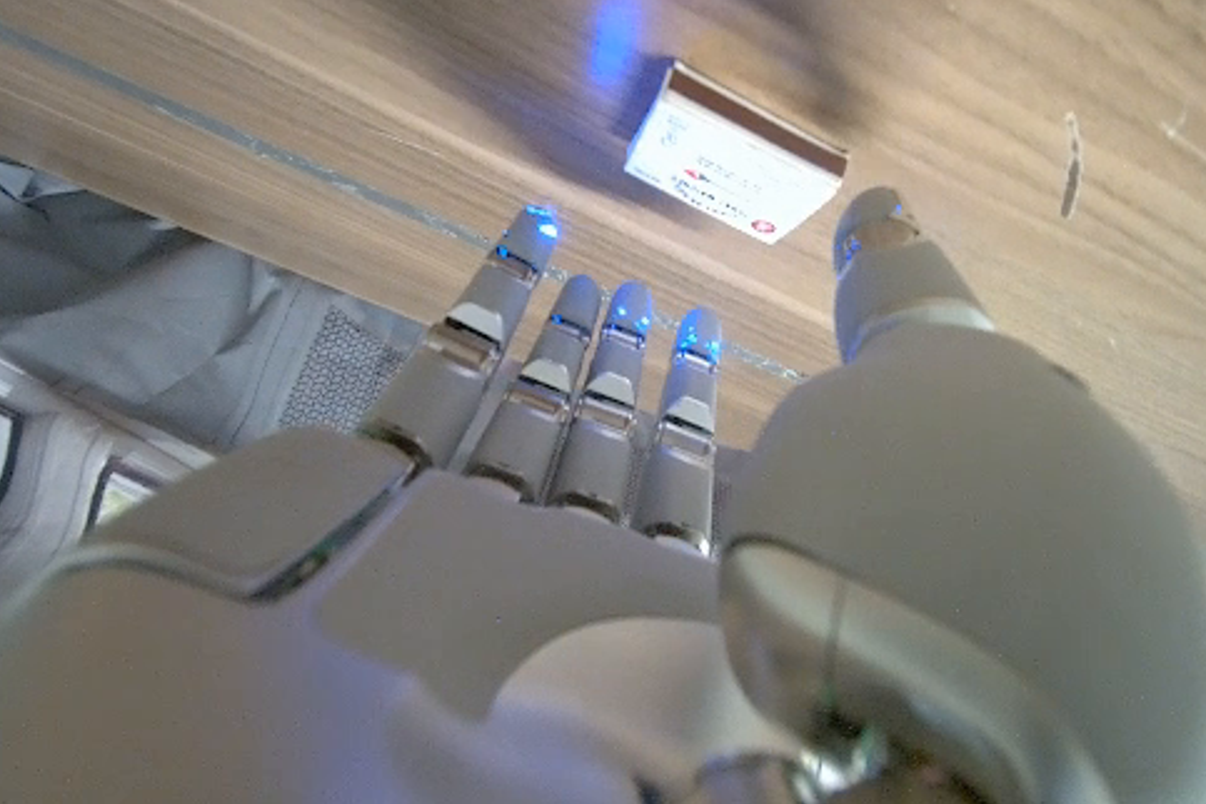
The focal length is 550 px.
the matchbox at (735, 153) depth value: 14.9 centimetres
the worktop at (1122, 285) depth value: 17.1 centimetres
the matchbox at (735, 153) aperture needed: 3.3 centimetres
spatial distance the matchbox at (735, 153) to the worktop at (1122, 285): 12.8 centimetres
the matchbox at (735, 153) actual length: 5.4 centimetres
